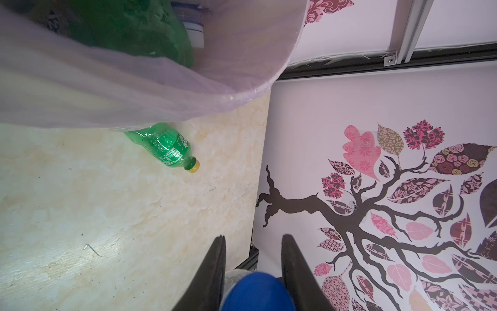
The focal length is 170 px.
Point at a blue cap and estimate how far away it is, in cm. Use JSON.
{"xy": [259, 293], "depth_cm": 7.6}
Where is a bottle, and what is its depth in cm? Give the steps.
Position in the image: (161, 139)
Edges: (156, 157), (175, 130)
Span in the image = √((175 - 156)² + (157 - 130)²) = 33 px
Physical span ≈ 5.8 cm
Distance from the camera = focal length · physical span / span in the image = 170 · 5.8 / 33 = 29.9 cm
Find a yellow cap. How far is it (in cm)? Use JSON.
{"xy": [194, 169], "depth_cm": 38.8}
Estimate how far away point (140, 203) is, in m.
0.339
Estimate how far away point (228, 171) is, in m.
0.550
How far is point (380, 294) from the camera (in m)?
0.534
